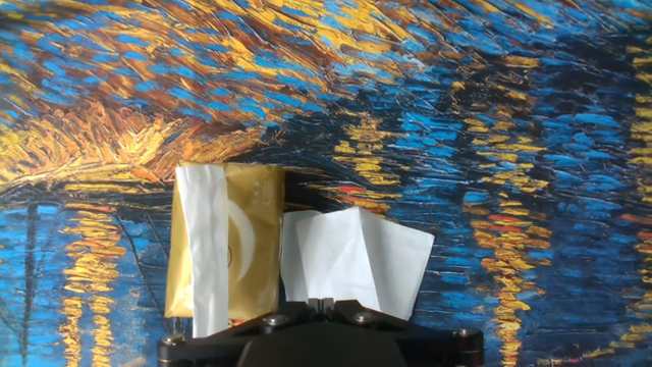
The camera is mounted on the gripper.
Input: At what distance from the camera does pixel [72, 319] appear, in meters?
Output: 0.432 m
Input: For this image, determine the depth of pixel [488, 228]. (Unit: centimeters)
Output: 42.9 cm
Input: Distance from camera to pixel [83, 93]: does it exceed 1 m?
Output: no
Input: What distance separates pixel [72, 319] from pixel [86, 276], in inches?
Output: 1.6 in
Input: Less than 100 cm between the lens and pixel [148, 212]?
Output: yes
